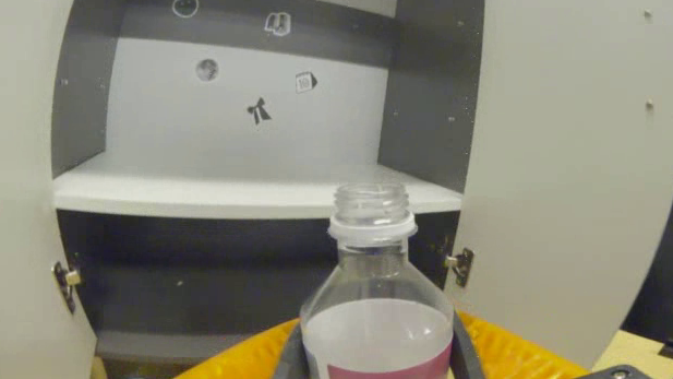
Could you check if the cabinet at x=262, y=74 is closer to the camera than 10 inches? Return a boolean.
False
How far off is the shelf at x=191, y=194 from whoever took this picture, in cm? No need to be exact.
35 centimeters
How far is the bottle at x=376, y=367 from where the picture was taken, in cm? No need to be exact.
11 centimeters
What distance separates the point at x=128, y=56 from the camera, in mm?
466 millimeters
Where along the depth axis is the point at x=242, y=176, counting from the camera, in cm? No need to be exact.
46 centimeters
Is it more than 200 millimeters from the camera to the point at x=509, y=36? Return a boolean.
True
